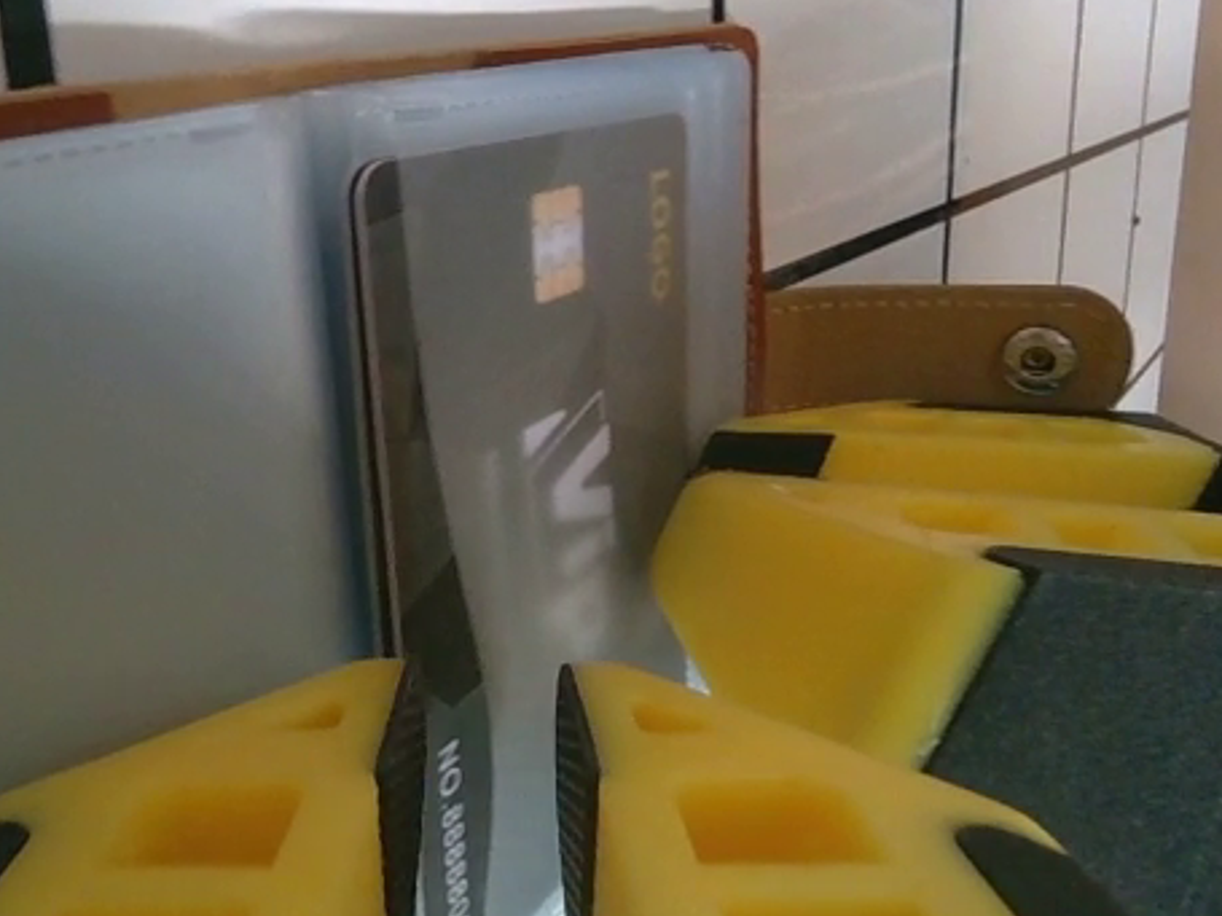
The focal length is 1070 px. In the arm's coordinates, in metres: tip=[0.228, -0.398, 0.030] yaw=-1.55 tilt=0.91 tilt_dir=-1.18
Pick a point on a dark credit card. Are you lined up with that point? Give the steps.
Dark credit card: at (535, 398)
Going straight down, the gripper lands at: (431, 684)
Gap right in the image ≈ 0.015 m
Gap up in the image ≈ 0.024 m
Image right, in the arm's axes = (cos(yaw), sin(yaw)) = (cos(-1.55), sin(-1.55)) = (0.021, -1.000)
Image up, in the arm's axes = (-sin(yaw), cos(yaw)) = (1.000, 0.021)
Move = gap right * image right + gap up * image up = 0.015 * (0.021, -1.000) + 0.024 * (1.000, 0.021) = (0.024, -0.014) m
New position = tip + move = (0.228, -0.398) + (0.024, -0.014) = (0.252, -0.412) m
Length of the move = sqrt(0.024^2 + (-0.014)^2) = 0.028 m
Lined up (within 0.02 m)? 0.028 >= 0.02, so no
